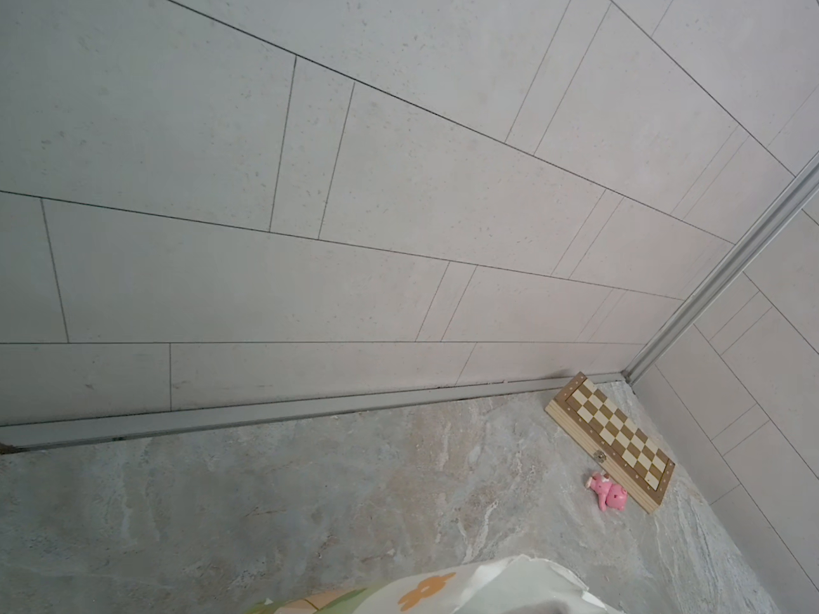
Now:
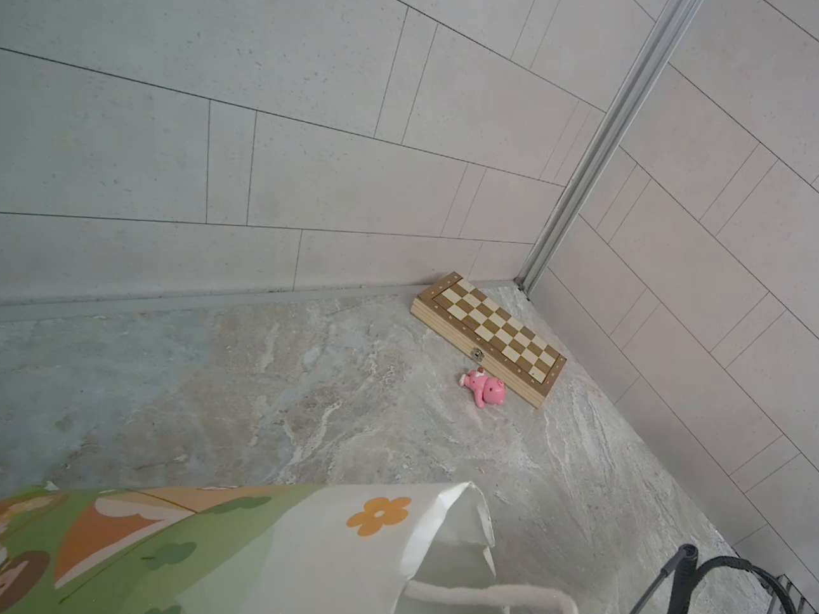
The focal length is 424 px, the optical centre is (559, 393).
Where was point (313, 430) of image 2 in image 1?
[479, 529]
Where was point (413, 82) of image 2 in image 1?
[592, 237]
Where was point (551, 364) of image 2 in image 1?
[662, 469]
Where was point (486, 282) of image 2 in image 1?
[599, 376]
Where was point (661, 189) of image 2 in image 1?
[781, 317]
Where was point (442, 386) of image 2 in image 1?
[572, 487]
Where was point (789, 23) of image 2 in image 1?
out of view
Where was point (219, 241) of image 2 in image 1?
[419, 353]
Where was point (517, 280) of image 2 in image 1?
[624, 373]
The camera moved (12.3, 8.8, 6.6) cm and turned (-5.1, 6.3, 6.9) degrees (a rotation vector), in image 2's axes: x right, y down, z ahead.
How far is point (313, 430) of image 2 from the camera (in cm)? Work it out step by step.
Match in image 1: (479, 529)
Lens distortion: small, but non-square pixels can throw off triangulation
Estimated depth ≈ 45.2 cm
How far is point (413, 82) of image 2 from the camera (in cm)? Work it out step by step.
Match in image 1: (592, 237)
Lens distortion: small, but non-square pixels can throw off triangulation
Estimated depth ≈ 48.9 cm
